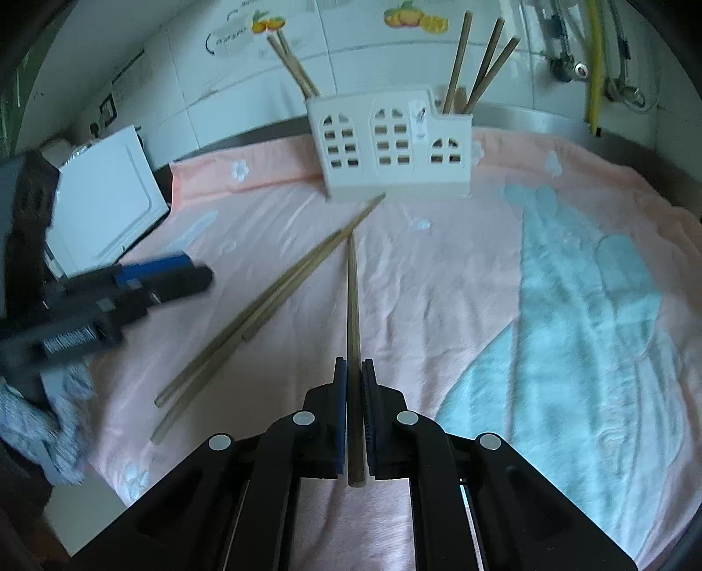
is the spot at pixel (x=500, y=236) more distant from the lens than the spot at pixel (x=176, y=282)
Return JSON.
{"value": true}
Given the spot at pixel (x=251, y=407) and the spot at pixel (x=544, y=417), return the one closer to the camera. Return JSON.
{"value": "spot at pixel (x=544, y=417)"}
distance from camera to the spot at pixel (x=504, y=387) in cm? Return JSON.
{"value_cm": 13.3}
